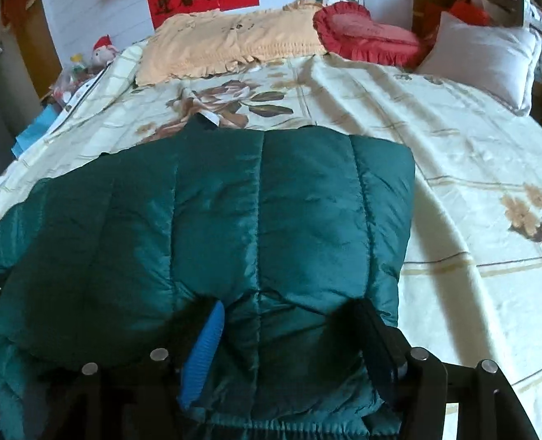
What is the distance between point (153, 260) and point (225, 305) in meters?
0.043

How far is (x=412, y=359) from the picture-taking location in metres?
0.062

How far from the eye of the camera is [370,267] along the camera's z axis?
108 millimetres

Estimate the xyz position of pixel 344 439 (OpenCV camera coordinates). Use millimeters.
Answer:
(31, 97, 78)

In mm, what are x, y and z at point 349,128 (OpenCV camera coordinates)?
(84, -102, 256)

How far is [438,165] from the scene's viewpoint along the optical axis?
21.5 centimetres

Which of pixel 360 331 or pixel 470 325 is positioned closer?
pixel 360 331

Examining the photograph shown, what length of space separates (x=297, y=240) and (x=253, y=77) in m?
0.448

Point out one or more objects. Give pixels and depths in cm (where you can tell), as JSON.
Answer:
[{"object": "white pillow", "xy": [485, 55]}, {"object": "red heart cushion", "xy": [365, 33], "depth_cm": 58.2}]

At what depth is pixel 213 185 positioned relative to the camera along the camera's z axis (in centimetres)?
13.0

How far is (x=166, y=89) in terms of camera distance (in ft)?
1.691

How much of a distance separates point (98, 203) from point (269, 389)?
147 millimetres

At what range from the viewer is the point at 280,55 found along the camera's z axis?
0.669m

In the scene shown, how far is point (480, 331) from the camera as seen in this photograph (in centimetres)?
10.7

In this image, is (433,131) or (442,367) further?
(433,131)

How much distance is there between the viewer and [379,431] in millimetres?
77

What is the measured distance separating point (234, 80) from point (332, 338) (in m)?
0.492
